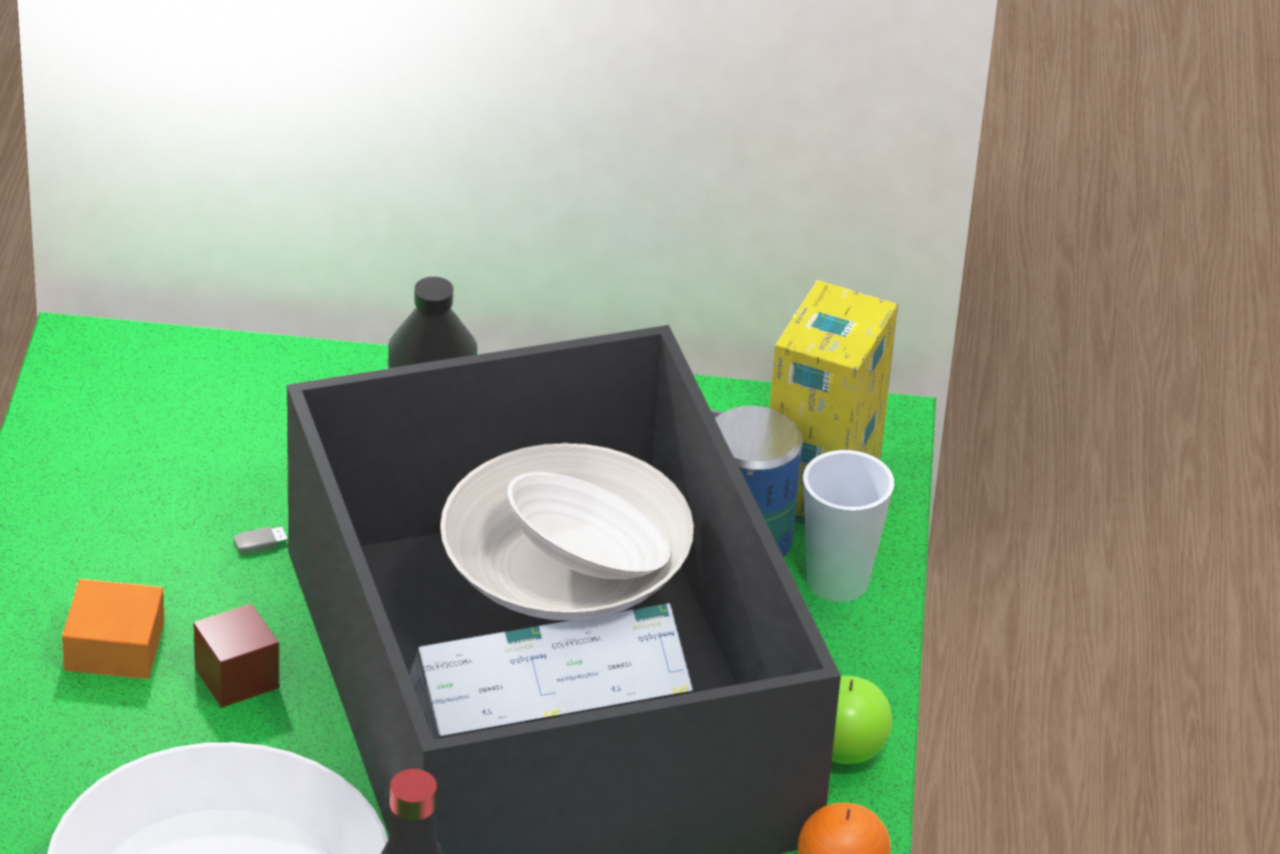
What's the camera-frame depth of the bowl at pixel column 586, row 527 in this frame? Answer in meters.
3.05m
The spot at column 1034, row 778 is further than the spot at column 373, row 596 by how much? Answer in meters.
1.43m
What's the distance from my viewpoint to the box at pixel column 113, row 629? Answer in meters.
3.02m
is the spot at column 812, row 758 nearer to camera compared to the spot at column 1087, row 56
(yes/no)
yes
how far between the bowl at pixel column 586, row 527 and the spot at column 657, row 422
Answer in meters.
0.14m
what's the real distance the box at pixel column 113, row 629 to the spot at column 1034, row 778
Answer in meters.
1.53m
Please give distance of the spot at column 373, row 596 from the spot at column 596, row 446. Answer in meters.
0.35m
